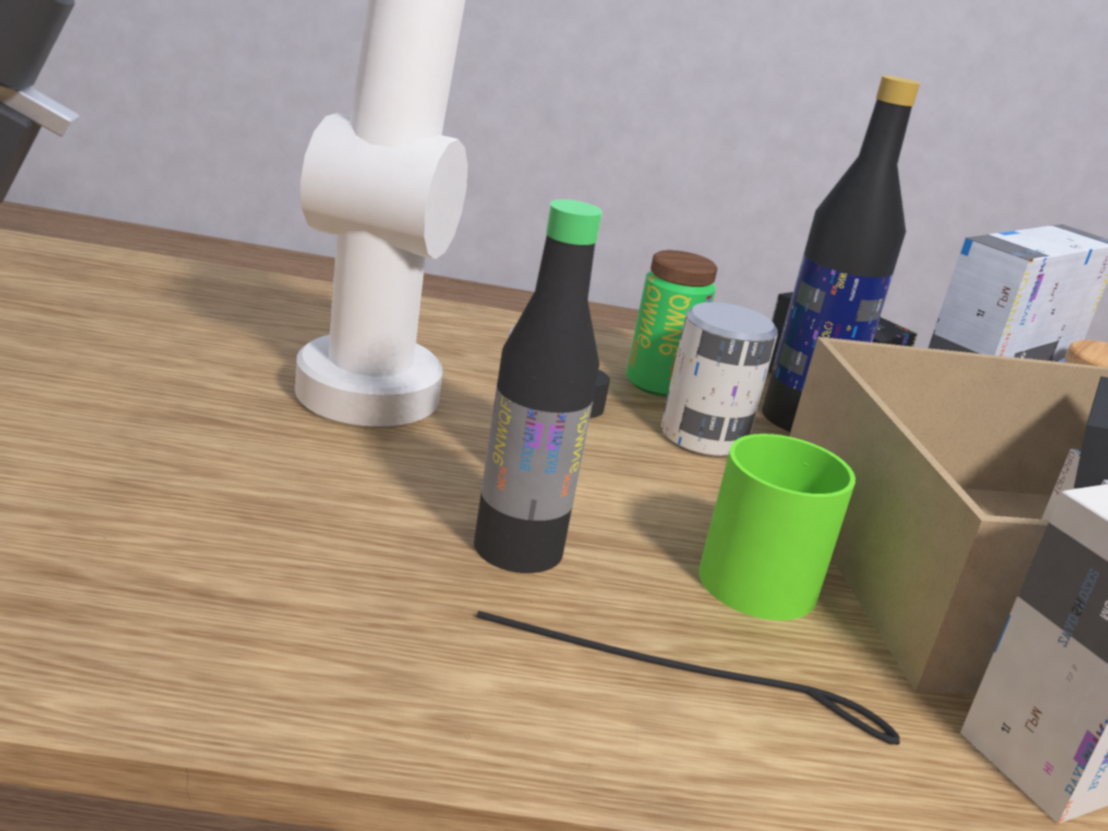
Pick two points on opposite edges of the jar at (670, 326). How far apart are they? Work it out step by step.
Actual span ~ 13.0 cm
Edge pixels: (657, 395), (686, 252)
Span in pixels = sqrt((686 - 657)**2 + (395 - 252)**2) = 146 px
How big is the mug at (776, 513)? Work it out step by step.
Actual span ~ 12.1 cm
Edge pixels: (745, 613), (800, 439)
Span in pixels = sqrt((800 - 745)**2 + (613 - 439)**2) = 182 px
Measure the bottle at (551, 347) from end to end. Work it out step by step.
Actual span ~ 23.5 cm
Edge pixels: (511, 570), (578, 202)
Span in pixels = sqrt((578 - 511)**2 + (570 - 202)**2) = 374 px
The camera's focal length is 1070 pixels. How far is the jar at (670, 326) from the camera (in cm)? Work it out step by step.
Distance = focal length * actual span / span in pixels = 1070 * 13.0 / 146 = 95.3 cm
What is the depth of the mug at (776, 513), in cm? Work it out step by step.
Distance = focal length * actual span / span in pixels = 1070 * 12.1 / 182 = 71.1 cm
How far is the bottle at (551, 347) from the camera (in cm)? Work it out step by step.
Distance = focal length * actual span / span in pixels = 1070 * 23.5 / 374 = 67.2 cm
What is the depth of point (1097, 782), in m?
0.550
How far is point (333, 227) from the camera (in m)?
0.785
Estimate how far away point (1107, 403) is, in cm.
78.3
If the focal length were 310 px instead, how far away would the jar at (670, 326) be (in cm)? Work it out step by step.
Distance = focal length * actual span / span in pixels = 310 * 13.0 / 146 = 27.6 cm
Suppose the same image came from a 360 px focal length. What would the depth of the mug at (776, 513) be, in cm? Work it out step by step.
Distance = focal length * actual span / span in pixels = 360 * 12.1 / 182 = 23.9 cm
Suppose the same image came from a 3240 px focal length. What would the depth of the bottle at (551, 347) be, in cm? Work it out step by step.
Distance = focal length * actual span / span in pixels = 3240 * 23.5 / 374 = 203.6 cm
